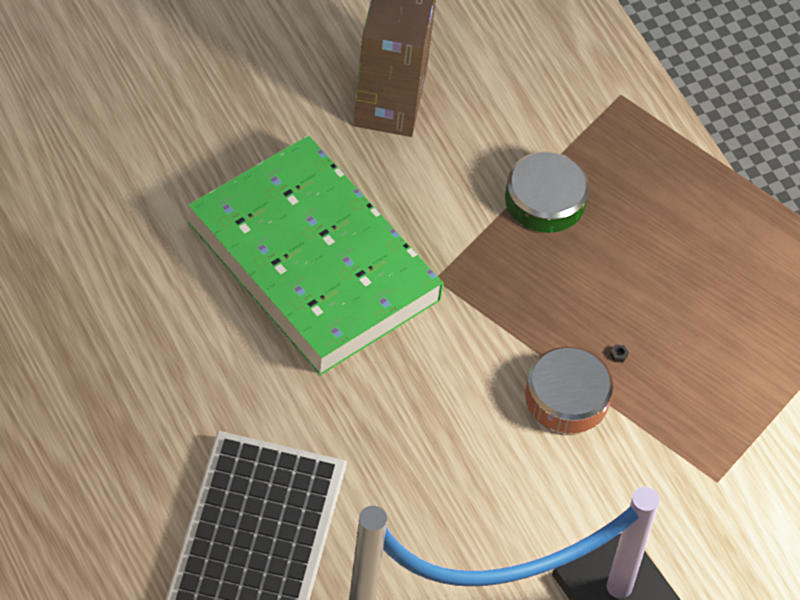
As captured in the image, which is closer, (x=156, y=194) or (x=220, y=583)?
(x=220, y=583)

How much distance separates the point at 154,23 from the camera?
303.2 centimetres

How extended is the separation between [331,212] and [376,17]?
0.668 feet

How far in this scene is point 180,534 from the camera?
2.70 metres

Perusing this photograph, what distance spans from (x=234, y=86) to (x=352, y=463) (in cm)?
47.4

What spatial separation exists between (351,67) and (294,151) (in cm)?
15.5

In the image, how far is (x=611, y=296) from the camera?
288.1 cm

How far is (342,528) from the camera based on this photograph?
271.3 centimetres

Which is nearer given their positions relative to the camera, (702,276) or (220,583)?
(220,583)

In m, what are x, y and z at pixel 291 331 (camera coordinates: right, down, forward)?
(-0.108, 0.032, 2.812)

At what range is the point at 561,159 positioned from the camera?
9.606 ft

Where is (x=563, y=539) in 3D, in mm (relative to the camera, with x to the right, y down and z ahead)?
(158, 232, 2724)

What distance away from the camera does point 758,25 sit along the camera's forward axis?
167.77 inches

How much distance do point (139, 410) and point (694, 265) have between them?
1.957ft

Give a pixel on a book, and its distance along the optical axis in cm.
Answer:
(315, 254), 284.3 cm

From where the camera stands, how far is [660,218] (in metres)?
2.94

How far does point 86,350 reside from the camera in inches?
110.27
